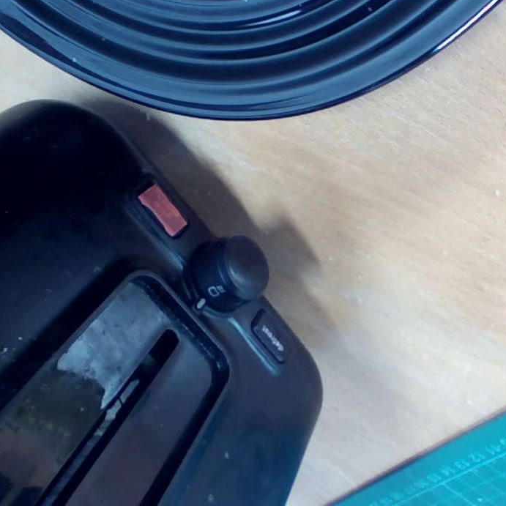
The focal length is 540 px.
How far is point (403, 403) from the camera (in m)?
0.343
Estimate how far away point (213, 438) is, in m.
0.229
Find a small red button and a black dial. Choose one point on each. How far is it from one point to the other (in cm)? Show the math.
Small red button: pixel (162, 209), depth ≈ 24.4 cm
Black dial: pixel (229, 272), depth ≈ 23.9 cm
Difference in the image plane ≈ 4.2 cm
Depth difference = 24.4 - 23.9 = 0.5 cm
Distance = √(difference in the image plane² + depth difference²) = √(4.2² + 0.5²) = 4.2 cm
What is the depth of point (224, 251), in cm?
24.3
